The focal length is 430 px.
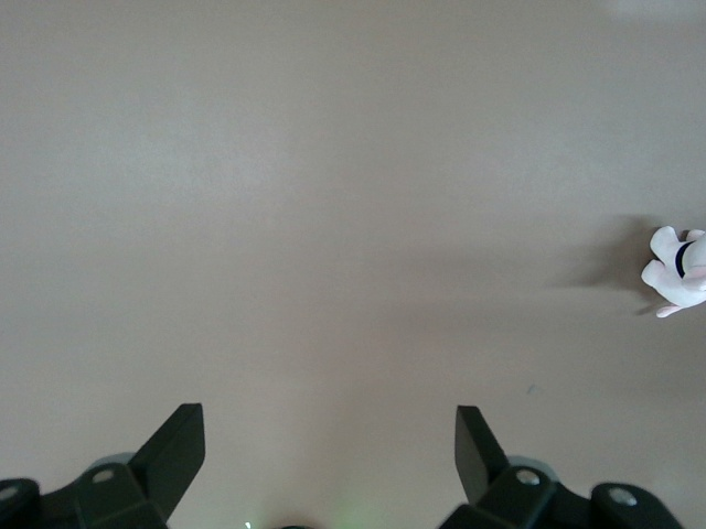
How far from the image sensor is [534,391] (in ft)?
2.29

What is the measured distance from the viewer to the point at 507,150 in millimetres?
635

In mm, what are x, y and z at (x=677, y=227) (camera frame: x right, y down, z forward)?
(505, -66, 665)

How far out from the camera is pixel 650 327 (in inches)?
27.17

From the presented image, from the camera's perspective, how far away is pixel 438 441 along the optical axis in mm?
704

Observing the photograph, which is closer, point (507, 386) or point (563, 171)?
point (563, 171)

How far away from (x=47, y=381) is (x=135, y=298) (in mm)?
195

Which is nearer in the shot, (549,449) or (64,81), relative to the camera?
(64,81)

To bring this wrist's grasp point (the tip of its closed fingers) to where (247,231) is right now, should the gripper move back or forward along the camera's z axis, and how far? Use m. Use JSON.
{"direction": "forward", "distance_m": 0.471}

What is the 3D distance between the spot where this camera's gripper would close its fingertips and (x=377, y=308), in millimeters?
501

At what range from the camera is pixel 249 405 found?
2.228 ft

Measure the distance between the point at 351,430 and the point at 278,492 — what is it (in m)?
0.16

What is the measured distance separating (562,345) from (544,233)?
7.34 inches

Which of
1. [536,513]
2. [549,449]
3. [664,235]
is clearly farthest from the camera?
[549,449]

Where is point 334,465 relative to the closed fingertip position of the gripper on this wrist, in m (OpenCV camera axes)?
(-0.025, 0.262, 0.539)

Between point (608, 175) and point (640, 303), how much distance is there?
8.43 inches

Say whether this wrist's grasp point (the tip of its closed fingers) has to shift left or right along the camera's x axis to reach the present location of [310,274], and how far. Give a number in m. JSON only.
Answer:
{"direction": "left", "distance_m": 0.059}

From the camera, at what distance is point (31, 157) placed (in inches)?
23.75

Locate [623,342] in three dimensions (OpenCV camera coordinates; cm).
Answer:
(43.6, 11.9, 69.2)

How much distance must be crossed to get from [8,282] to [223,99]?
42.0cm

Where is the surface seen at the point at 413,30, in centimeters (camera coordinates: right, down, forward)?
(8.0, -33.9, 60.1)

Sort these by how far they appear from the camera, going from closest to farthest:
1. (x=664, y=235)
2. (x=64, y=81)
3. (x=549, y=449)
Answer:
(x=64, y=81) → (x=664, y=235) → (x=549, y=449)

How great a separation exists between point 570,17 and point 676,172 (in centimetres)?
28.6

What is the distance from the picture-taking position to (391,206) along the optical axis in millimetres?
640

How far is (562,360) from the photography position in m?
0.69

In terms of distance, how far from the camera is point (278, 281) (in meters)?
0.65

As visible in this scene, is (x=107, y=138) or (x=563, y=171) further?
(x=563, y=171)
